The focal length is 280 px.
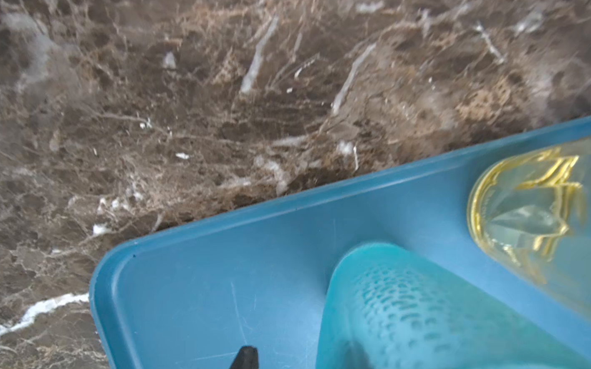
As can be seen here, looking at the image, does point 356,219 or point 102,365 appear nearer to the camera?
point 356,219

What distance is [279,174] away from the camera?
0.559 ft

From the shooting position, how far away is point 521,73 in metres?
0.161

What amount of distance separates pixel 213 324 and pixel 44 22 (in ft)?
0.627

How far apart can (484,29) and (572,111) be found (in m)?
0.068

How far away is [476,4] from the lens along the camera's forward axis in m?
0.159

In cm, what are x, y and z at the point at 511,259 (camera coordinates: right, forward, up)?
(10.3, 13.0, -3.4)

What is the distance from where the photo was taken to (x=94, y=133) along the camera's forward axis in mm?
172

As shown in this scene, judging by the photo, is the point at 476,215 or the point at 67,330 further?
the point at 67,330

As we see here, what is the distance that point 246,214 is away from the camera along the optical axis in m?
0.164

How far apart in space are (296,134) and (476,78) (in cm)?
10.6

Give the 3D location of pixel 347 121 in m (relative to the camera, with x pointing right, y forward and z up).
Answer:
(0.030, 0.166, 0.034)

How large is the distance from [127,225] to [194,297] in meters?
0.059

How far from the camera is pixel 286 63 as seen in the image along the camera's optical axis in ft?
0.542

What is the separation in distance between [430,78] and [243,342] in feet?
0.611

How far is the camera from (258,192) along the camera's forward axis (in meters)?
0.172

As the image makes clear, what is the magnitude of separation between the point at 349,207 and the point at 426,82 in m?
0.080

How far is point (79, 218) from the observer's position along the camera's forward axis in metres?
0.177

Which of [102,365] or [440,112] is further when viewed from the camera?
[102,365]

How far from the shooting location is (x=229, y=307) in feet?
0.564

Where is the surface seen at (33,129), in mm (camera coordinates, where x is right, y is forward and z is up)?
(-157, 174, 30)
